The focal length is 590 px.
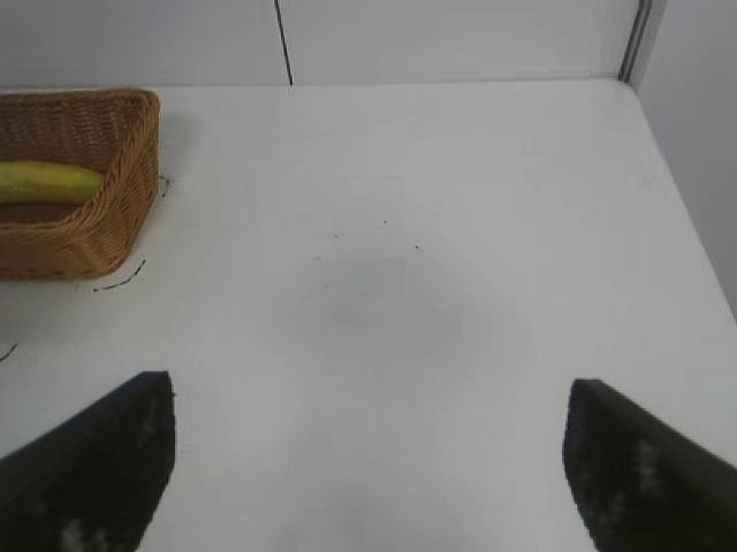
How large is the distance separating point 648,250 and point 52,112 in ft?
1.84

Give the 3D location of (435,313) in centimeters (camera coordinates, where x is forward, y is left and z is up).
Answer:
(45.6, -4.9, -3.9)

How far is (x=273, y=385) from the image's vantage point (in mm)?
412

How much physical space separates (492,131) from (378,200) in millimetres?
174

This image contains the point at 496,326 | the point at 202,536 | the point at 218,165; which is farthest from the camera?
the point at 218,165

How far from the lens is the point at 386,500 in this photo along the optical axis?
0.35m

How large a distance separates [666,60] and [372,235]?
15.22 inches

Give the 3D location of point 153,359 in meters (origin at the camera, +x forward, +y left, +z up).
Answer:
(0.433, 0.159, -0.070)

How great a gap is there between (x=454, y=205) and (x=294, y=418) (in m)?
0.26

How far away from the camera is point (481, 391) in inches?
15.87

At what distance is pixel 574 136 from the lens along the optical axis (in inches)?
25.07

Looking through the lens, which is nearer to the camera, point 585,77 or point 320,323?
point 320,323

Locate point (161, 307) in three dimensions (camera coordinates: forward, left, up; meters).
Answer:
(0.471, 0.167, -0.035)

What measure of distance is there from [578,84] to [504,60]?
9.4 cm

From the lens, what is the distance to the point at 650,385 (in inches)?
15.85

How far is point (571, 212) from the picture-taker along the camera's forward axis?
1.777 ft

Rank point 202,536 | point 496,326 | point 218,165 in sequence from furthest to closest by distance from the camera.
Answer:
point 218,165 → point 496,326 → point 202,536

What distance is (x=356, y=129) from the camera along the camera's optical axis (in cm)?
66.2

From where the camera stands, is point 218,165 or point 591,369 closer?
point 591,369

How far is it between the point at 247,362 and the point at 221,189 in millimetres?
222

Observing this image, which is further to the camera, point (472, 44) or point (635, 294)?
point (472, 44)

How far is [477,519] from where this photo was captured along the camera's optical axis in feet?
1.12

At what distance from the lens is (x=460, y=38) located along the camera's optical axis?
2.304ft
